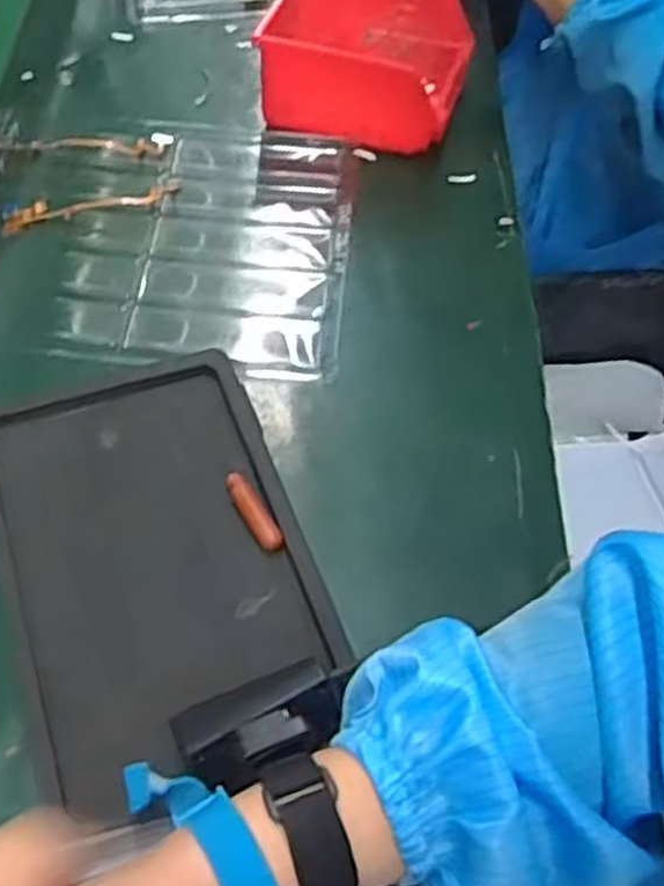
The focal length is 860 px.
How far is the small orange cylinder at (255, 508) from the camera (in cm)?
46.4
